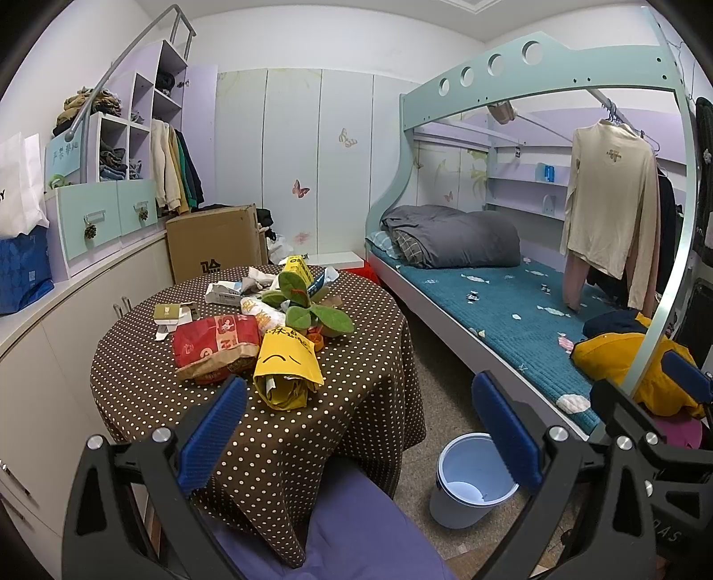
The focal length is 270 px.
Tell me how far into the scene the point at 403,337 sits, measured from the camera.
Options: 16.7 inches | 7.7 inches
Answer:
16.7 inches
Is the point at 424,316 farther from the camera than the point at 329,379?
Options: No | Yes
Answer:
Yes
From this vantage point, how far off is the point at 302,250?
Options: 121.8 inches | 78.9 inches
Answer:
78.9 inches
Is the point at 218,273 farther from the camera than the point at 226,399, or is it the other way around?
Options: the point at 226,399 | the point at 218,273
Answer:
the point at 218,273
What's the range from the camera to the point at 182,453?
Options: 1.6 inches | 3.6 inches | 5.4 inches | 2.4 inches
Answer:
2.4 inches
